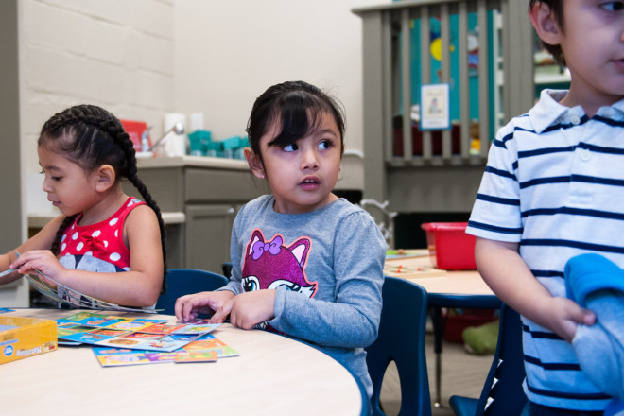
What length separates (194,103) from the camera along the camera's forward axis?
4.08 meters

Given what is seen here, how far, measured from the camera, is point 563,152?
80 cm

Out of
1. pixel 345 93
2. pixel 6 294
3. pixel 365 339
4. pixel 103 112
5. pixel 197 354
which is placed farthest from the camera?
pixel 345 93

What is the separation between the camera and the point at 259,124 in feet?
4.04

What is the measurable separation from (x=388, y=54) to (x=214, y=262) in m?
1.30

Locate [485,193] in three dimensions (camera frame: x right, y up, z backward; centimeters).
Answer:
(22, 2, -85)

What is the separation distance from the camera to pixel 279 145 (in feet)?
3.87

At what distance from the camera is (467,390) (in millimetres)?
2591

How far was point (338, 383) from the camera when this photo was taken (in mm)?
648

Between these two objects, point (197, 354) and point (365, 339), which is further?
point (365, 339)

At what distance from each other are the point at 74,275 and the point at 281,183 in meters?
0.39

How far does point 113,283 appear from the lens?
1.11 m

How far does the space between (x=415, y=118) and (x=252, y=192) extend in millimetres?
885

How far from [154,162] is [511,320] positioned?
2.04 meters

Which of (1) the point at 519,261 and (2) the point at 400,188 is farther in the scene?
(2) the point at 400,188

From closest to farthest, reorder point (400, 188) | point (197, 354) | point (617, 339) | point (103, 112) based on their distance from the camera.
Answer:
point (617, 339)
point (197, 354)
point (103, 112)
point (400, 188)

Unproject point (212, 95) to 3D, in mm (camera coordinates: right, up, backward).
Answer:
(-618, 698, -4052)

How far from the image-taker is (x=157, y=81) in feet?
13.0

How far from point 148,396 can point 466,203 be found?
2.67 meters

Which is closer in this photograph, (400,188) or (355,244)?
(355,244)

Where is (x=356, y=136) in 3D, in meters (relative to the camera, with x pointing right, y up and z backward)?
(0.26, 0.41, -3.85)

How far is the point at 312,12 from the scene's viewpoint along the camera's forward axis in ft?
12.8

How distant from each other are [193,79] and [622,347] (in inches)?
148
